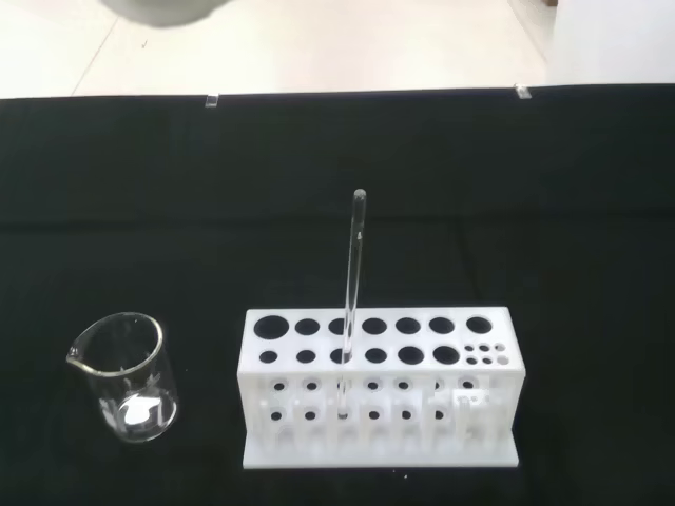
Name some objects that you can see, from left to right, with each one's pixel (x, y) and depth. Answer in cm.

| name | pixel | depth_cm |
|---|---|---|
| glass beaker | [122, 356] | 56.3 |
| glass stirring rod | [359, 200] | 41.8 |
| white test tube rack | [419, 387] | 52.2 |

